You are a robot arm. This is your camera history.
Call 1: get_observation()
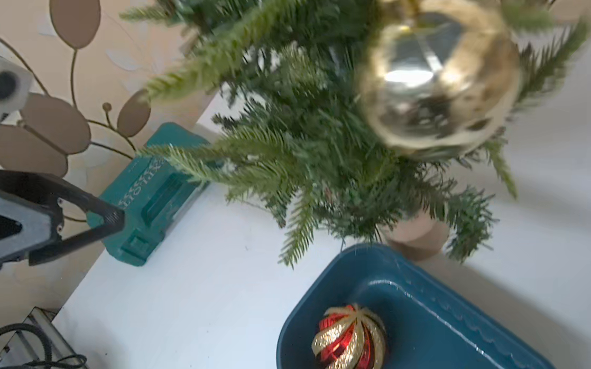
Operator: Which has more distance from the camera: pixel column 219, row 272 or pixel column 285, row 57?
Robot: Pixel column 219, row 272.
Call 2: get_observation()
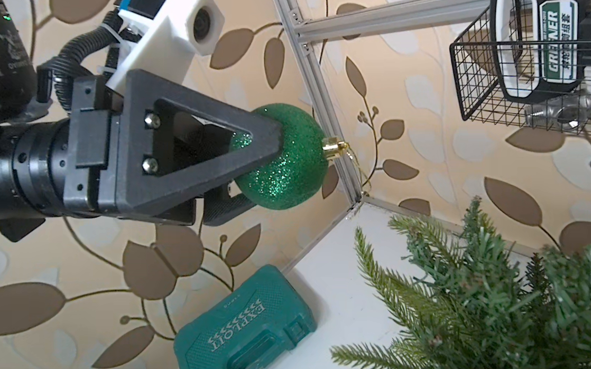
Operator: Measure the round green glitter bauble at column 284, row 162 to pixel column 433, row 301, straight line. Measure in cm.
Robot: 12.4 cm.
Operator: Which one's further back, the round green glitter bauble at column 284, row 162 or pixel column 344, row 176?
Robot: Pixel column 344, row 176.
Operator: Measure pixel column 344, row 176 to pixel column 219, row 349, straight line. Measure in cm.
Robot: 49.6 cm.
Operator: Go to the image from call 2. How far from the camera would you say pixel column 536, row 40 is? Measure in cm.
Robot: 31.1 cm.
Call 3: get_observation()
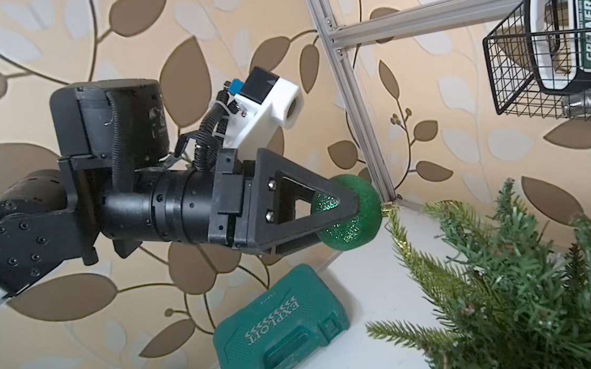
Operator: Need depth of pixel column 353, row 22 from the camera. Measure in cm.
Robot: 75.6 cm.
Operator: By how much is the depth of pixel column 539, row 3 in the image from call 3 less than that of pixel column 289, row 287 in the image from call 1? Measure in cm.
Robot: 14.5 cm.
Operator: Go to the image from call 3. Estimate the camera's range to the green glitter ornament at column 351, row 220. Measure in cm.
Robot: 25.9 cm.
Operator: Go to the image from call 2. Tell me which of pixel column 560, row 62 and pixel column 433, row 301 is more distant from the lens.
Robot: Pixel column 560, row 62.
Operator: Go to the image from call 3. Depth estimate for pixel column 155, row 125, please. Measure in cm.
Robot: 29.4 cm.
